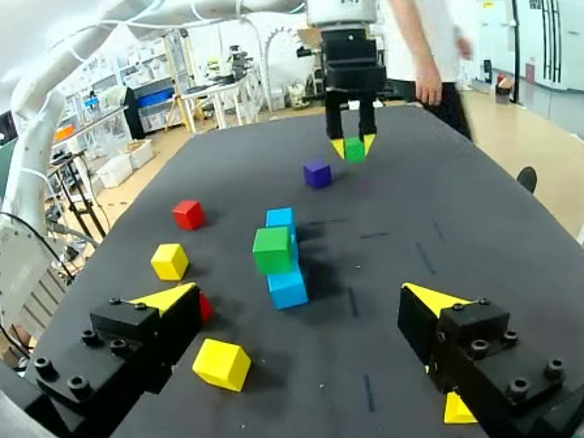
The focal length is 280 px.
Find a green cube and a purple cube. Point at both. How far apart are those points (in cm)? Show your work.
Green cube: pixel (273, 243), depth ≈ 22.8 cm
Purple cube: pixel (317, 171), depth ≈ 40.0 cm
Gap across the image ≈ 8.4 cm
Depth gap = 40.0 − 22.8 = 17.2 cm
Total distance = √(gap across the image² + depth gap²) = √(8.4² + 17.2²) = 19.1 cm
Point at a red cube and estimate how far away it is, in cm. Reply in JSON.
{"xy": [189, 217], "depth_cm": 35.0}
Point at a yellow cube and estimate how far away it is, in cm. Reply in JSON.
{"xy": [220, 364], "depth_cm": 16.0}
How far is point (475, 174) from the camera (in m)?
0.39
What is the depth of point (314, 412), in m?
0.15
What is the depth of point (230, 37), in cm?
341.0
